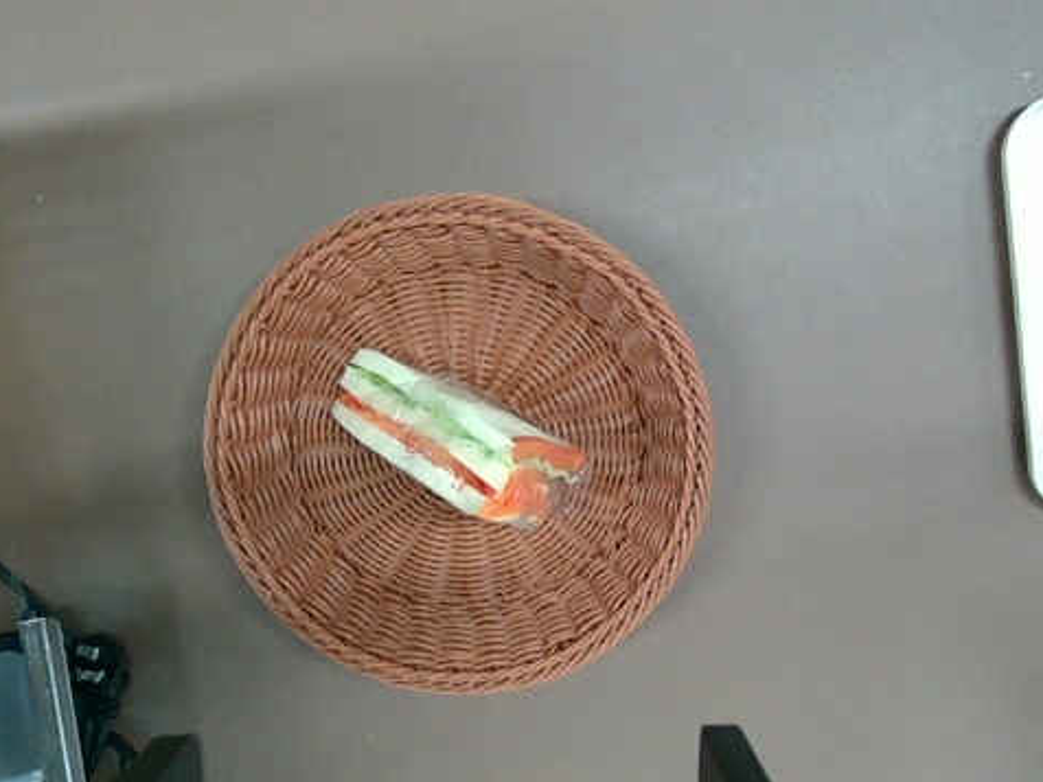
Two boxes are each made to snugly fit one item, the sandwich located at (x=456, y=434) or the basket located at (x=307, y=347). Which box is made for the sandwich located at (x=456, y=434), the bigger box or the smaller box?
the smaller box
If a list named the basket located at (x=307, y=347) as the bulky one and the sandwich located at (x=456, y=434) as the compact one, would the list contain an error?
no
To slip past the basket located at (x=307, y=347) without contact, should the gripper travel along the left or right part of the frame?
right
